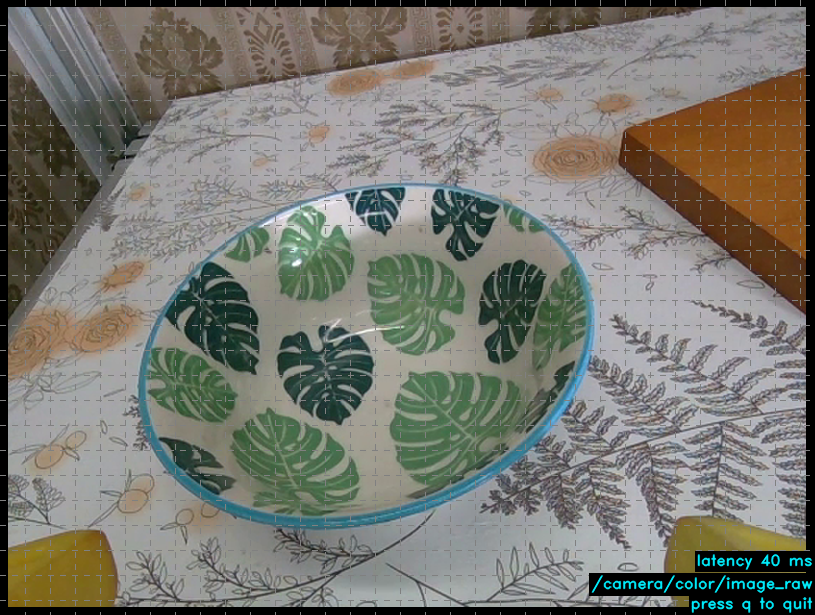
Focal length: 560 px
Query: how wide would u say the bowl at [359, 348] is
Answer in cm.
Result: 11.8 cm.
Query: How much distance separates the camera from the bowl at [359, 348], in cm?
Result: 20.3 cm.
